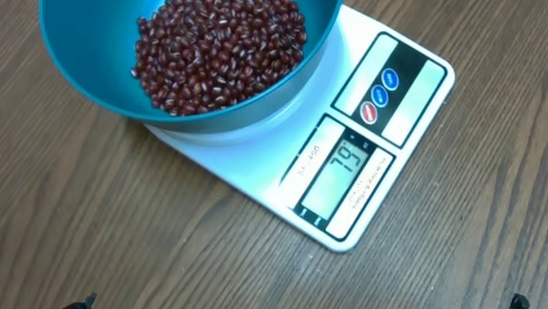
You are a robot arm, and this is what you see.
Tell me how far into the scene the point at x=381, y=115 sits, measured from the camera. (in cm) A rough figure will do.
28 centimetres.

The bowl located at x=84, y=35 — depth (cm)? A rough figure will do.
26 centimetres.

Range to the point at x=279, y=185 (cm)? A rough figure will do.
27 centimetres.

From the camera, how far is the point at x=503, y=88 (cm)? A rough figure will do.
29 centimetres.

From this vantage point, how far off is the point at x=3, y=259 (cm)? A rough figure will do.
31 centimetres.

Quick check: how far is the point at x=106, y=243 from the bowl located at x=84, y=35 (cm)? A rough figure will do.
14 centimetres.

